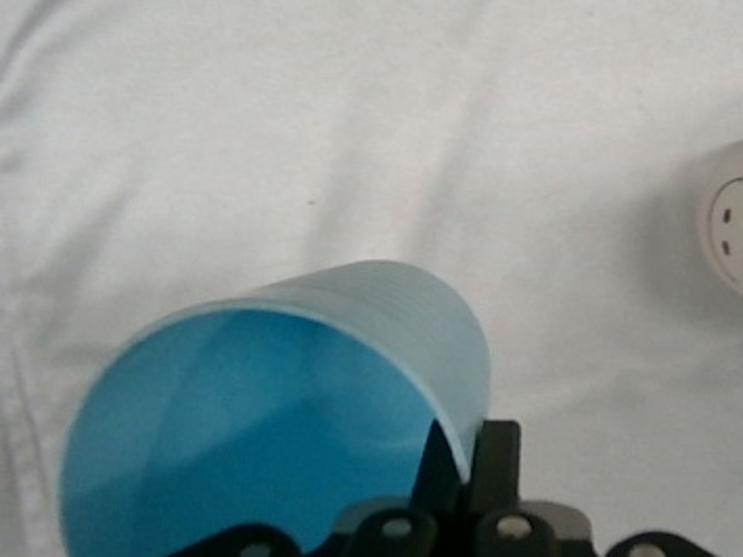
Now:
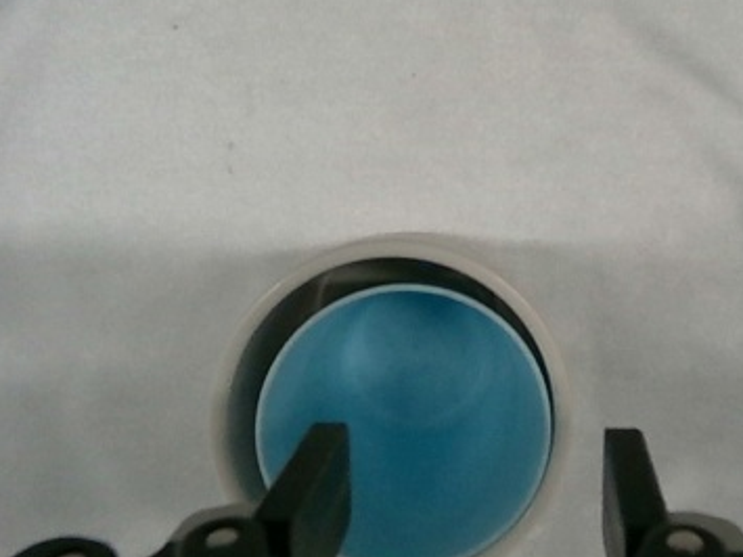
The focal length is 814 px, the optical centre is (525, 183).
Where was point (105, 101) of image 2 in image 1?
[551, 74]
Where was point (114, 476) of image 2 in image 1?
[593, 327]
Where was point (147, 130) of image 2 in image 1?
[582, 89]
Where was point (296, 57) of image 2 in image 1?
[675, 22]
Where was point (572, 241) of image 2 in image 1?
out of view
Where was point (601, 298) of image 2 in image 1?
out of view
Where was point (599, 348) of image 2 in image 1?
out of view
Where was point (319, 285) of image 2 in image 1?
out of view
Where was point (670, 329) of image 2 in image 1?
out of view
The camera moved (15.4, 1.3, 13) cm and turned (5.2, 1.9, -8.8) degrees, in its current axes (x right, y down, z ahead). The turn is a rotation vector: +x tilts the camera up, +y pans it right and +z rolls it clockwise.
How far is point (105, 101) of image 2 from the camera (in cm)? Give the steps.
In image 1: (551, 74)
Lens distortion: small
Without the rotation = (551, 74) rotated by (-5.2, -1.9, 8.8) degrees = (535, 151)
Parallax in x = 535 - 105 = 430 px
Pixels from centre = 535 - 525 = 10 px
Depth = (focal length * move right - pixels from centre * move ahead) / parallax = (814 * 15.4 - 10 * 13) / 430 = (12535.6 - 130) / 430 = 12405.6 / 430 = 28.9 cm
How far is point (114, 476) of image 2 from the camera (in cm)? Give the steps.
In image 1: (593, 327)
Lens distortion: small
Without the rotation = (593, 327) rotated by (-5.2, -1.9, 8.8) degrees = (538, 411)
Parallax in x = 538 - 114 = 424 px
Pixels from centre = 538 - 525 = 13 px
Depth = (focal length * move right - pixels from centre * move ahead) / parallax = (814 * 15.4 - 13 * 13) / 424 = (12535.6 - 169) / 424 = 12366.6 / 424 = 29.2 cm
